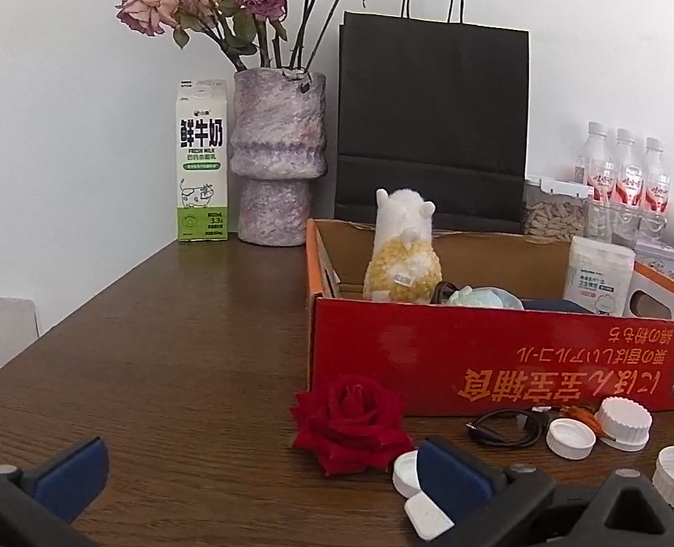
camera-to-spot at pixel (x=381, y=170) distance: 620mm
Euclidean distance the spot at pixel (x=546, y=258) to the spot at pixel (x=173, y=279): 395mm
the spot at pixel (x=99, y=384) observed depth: 279mm
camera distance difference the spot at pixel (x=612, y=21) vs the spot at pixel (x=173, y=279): 146mm
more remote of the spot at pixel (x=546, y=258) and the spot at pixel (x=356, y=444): the spot at pixel (x=546, y=258)
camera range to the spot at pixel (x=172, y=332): 364mm
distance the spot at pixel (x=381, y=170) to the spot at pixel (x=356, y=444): 460mm
